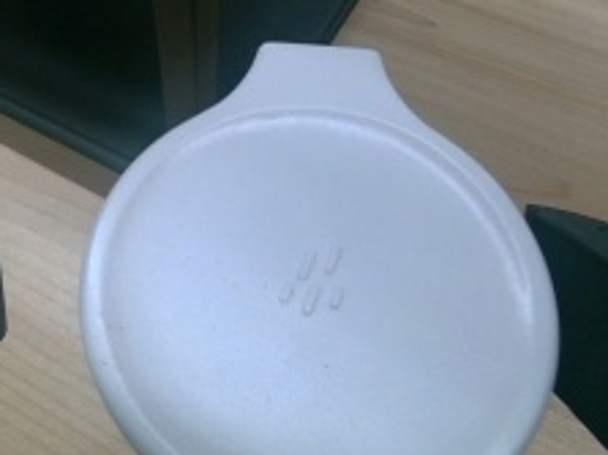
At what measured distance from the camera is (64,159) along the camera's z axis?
22.7 centimetres

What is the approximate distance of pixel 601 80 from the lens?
26.8cm

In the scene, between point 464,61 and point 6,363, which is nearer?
point 6,363

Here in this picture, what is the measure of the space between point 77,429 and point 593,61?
0.254 m

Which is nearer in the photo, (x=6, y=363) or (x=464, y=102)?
(x=6, y=363)

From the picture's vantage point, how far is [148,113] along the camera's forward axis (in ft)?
0.766

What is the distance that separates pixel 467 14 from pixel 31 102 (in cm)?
19.8

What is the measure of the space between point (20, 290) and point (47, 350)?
0.025 meters

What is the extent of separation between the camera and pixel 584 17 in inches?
11.29

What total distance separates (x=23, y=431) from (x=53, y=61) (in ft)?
0.502

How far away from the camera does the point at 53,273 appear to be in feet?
0.673

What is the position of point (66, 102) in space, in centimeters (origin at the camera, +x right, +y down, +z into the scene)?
(-9.8, -5.2, 23.1)

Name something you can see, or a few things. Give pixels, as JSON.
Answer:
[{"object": "white lid", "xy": [320, 301]}]

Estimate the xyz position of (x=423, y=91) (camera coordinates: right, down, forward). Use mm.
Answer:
(49, -57, 255)

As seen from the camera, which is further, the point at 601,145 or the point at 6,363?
the point at 601,145

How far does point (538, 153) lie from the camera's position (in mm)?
245

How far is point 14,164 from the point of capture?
0.224 metres

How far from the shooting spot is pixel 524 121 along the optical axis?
25.3 cm
